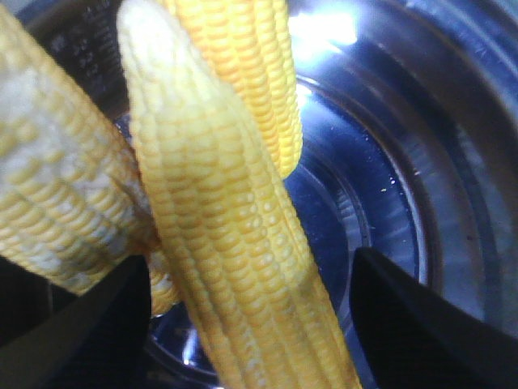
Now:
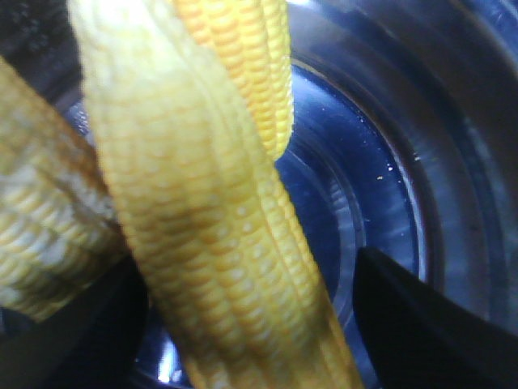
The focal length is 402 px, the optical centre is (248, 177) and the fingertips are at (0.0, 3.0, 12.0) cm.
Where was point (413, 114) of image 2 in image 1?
[411, 132]
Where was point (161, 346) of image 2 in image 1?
[186, 332]
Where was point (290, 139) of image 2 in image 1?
[301, 155]
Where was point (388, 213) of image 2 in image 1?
[391, 221]
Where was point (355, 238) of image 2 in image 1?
[362, 243]
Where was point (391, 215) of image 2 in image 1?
[393, 222]
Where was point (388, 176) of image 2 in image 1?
[390, 188]
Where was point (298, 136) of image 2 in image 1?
[309, 152]
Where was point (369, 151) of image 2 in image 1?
[373, 166]
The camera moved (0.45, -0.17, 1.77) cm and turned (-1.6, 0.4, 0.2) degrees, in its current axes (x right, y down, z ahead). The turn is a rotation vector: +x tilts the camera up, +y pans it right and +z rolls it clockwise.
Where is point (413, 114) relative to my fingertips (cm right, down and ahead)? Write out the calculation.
Same point in image 1: (411, 132)
Lens distortion: small
Without the rotation = (411, 132) rotated by (1.6, -0.4, -0.2) degrees = (408, 120)
Parallax in y = 120 - 114 = 6 px, too small to triangulate
Depth: about 17.0 cm
Right of the camera = (x - centre x) * depth / focal length = (413 - 248) * 17.0 / 402 = 7.0 cm
Down from the camera = (y - centre y) * depth / focal length = (114 - 177) * 17.0 / 402 = -2.7 cm
From the fingertips = (right, down, depth) - fingertips = (7.0, -2.7, 17.0) - (0.0, 3.0, 12.0) = (7.0, -5.7, 5.0) cm
Between the fingers? no
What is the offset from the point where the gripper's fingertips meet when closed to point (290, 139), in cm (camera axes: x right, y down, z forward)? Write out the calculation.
Same point in image 1: (301, 155)
Lens distortion: small
Without the rotation = (301, 155) rotated by (1.6, -0.4, -0.2) degrees = (298, 144)
Parallax in x = 298 - 290 = 8 px, too small to triangulate
Depth: about 19.1 cm
Right of the camera = (x - centre x) * depth / focal length = (290 - 248) * 19.1 / 402 = 2.0 cm
Down from the camera = (y - centre y) * depth / focal length = (139 - 177) * 19.1 / 402 = -1.8 cm
From the fingertips = (right, down, depth) - fingertips = (2.0, -1.8, 19.1) - (0.0, 3.0, 12.0) = (2.0, -4.8, 7.1) cm
Between the fingers? no
